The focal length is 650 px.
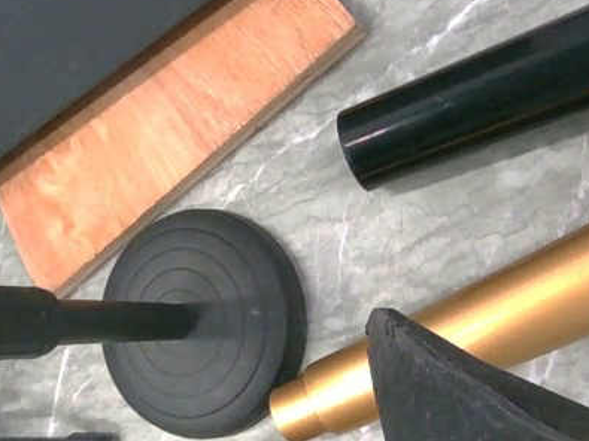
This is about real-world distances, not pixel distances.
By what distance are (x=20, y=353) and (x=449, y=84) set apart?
180 mm

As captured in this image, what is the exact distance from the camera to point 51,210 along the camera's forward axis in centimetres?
35.0

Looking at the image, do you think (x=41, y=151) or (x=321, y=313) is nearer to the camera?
(x=321, y=313)

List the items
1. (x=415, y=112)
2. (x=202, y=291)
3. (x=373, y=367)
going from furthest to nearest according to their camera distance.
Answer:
(x=202, y=291) > (x=415, y=112) > (x=373, y=367)

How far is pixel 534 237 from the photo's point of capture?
0.26 m

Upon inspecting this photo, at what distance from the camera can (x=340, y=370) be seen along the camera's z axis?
10.14 inches

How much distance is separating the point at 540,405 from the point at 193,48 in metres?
0.27

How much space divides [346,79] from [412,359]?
0.664 feet

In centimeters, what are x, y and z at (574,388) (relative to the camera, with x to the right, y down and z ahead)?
(10.1, 6.2, 25.1)

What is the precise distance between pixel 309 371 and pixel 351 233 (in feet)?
0.21

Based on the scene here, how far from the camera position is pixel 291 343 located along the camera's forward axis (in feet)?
0.94

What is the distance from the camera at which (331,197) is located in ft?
0.98

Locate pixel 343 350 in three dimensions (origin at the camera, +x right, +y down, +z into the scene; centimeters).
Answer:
(1.9, 5.2, 26.2)

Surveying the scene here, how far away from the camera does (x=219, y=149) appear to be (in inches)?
12.33

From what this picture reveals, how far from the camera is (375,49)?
299 mm

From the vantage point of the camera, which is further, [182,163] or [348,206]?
[182,163]

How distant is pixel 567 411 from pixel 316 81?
0.24 metres

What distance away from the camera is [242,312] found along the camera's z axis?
289 millimetres

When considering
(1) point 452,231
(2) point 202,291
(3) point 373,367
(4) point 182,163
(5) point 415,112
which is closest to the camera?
(3) point 373,367

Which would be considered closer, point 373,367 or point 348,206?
point 373,367

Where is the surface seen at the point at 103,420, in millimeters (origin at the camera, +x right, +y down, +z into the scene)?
(-102, 107, 333)

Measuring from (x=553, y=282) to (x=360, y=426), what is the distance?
0.09 meters

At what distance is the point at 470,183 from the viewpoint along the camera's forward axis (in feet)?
0.90
